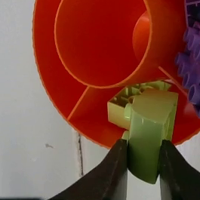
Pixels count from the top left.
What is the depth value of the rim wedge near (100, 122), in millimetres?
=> Around 220 mm.
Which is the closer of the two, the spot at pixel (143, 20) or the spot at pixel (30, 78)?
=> The spot at pixel (143, 20).
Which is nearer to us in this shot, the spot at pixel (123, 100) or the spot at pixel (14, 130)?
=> The spot at pixel (123, 100).
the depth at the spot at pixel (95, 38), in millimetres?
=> Around 203 mm.
